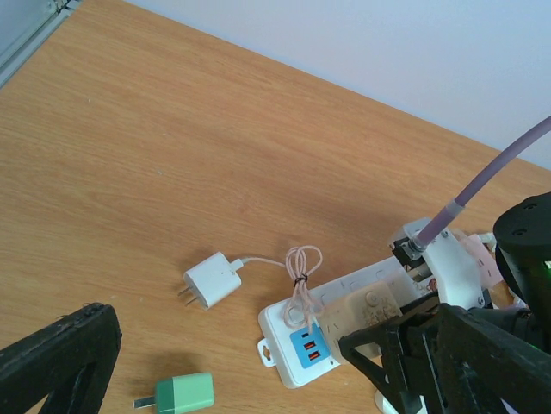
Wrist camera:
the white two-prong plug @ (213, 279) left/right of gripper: left
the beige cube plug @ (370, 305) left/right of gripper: right
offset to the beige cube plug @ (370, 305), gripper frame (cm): right by 8.5, down by 14.3, forward by 16.4
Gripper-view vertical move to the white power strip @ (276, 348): down
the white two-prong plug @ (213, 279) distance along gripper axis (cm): 19.6
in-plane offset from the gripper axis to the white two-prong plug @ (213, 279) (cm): left by 6.3, down by 14.1
